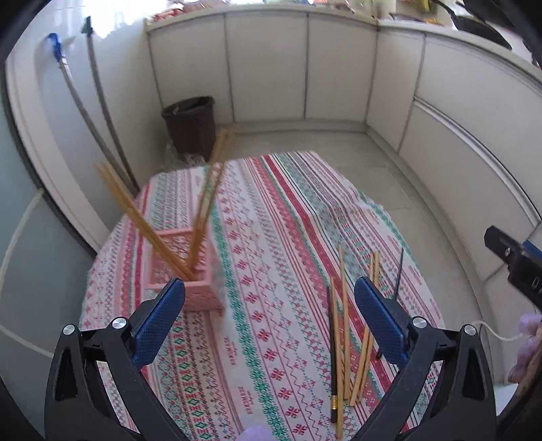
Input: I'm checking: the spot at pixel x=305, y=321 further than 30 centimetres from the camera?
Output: no
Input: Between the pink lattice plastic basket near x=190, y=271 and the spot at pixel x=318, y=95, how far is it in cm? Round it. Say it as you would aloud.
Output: one hundred fourteen centimetres
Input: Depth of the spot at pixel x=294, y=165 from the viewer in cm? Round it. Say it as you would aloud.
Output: forty-eight centimetres
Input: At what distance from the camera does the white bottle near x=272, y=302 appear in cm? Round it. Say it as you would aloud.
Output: no white bottle visible
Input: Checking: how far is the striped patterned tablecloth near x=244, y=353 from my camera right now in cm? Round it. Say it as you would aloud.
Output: twenty-three centimetres
